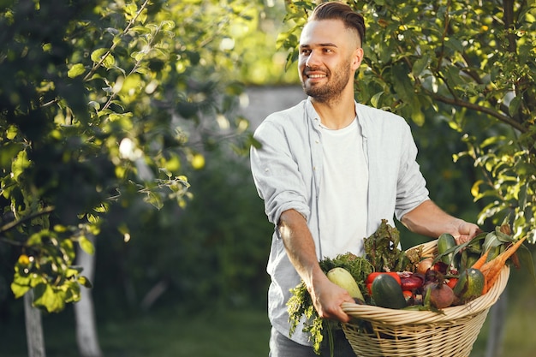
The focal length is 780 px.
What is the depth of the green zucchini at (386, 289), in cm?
214.1
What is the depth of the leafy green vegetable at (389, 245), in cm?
258.2
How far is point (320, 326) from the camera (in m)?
2.359
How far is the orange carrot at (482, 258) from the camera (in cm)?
242.2
